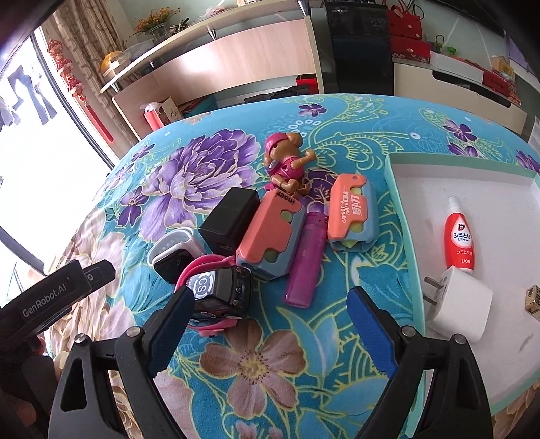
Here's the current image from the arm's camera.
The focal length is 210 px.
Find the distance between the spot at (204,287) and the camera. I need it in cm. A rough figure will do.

12

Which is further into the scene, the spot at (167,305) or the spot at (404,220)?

spot at (404,220)

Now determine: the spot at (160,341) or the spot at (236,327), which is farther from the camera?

spot at (236,327)

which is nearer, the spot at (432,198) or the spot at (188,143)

spot at (432,198)

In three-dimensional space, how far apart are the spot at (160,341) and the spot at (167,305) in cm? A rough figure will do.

2

